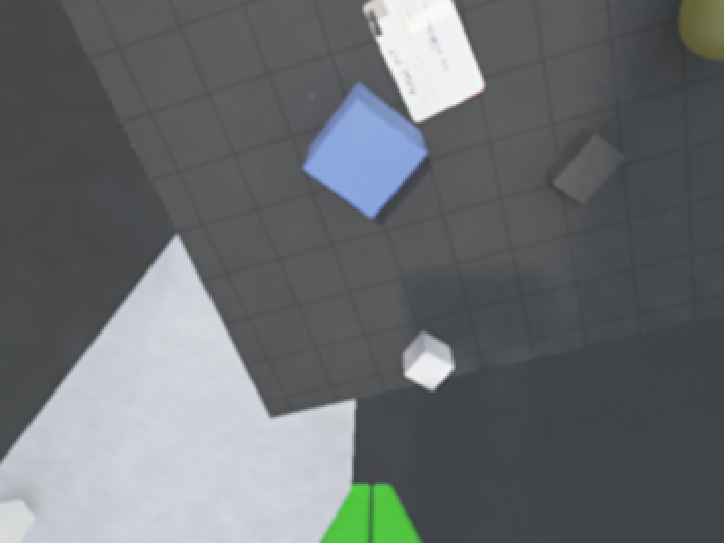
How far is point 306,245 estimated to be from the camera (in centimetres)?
44.5

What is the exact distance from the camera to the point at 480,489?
72.0 centimetres

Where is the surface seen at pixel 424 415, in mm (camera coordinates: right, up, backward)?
(99, -225, -865)

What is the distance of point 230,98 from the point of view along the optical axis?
391 mm

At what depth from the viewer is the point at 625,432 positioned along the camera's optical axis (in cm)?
72.7

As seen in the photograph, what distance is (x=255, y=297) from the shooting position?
0.470 m

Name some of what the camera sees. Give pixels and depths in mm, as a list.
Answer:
- card (424, 43): 370 mm
- block (584, 165): 387 mm
- cube (365, 151): 349 mm

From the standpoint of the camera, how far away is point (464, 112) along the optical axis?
1.287 ft

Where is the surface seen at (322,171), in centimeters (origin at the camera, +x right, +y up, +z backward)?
(-2.5, 6.6, -35.6)

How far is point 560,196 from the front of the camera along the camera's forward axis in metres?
0.421

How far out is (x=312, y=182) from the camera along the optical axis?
0.420 metres
